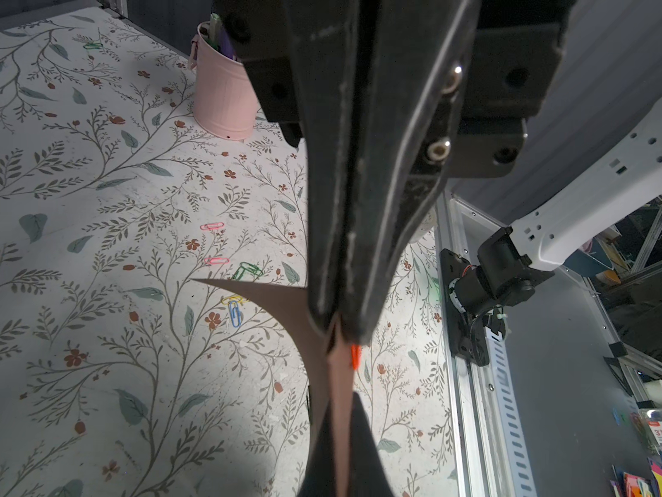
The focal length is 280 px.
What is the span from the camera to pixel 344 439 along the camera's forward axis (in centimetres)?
7.2

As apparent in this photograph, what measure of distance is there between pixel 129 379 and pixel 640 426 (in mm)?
821

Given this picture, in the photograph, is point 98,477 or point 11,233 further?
point 11,233

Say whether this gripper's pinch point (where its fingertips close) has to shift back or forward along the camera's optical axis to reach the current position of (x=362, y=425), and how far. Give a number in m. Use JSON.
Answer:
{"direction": "back", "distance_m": 0.018}

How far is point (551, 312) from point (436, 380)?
411 mm

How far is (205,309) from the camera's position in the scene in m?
0.301

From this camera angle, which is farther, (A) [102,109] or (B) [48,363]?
(A) [102,109]

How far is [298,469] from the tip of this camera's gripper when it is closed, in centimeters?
21.9

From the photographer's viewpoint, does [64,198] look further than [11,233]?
Yes

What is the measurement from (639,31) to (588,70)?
0.071 metres

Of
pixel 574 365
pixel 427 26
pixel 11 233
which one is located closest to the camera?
pixel 427 26

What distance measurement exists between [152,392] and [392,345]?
0.887 ft

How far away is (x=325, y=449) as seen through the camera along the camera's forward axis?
6.9cm

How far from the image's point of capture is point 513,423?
0.390 m

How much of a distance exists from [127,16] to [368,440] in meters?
0.786

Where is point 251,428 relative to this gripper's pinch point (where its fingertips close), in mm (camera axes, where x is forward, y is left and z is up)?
(167, 77, -105)

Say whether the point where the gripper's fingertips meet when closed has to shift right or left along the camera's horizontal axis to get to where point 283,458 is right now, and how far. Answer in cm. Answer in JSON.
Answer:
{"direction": "left", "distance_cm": 4.7}

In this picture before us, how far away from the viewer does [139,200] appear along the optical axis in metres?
0.335

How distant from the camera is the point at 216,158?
42.1 cm

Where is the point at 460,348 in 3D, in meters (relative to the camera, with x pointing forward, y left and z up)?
(0.416, -0.198, -0.143)

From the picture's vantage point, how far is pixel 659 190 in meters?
0.268

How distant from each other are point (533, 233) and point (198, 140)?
0.489 metres

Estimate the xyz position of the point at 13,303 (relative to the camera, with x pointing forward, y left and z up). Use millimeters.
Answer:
(242, 262, -42)

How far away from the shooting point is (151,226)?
326 millimetres

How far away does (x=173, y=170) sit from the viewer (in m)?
0.378

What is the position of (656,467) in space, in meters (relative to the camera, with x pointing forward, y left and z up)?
(0.420, -0.517, -0.325)

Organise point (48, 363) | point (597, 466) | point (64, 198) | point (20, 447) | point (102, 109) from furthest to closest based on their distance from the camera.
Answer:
point (597, 466) > point (102, 109) > point (64, 198) > point (48, 363) > point (20, 447)
